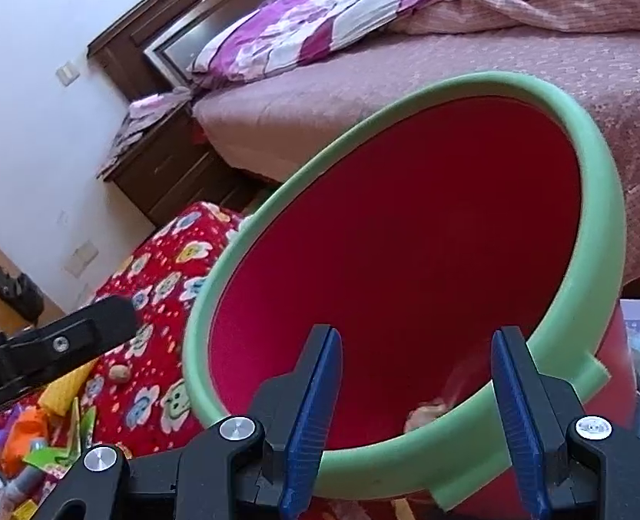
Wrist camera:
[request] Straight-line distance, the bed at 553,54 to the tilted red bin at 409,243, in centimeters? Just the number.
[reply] 33.3
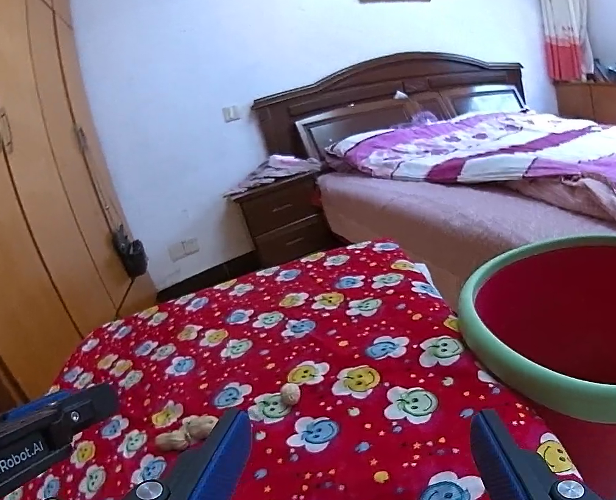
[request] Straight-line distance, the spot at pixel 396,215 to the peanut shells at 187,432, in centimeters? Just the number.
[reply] 104.1
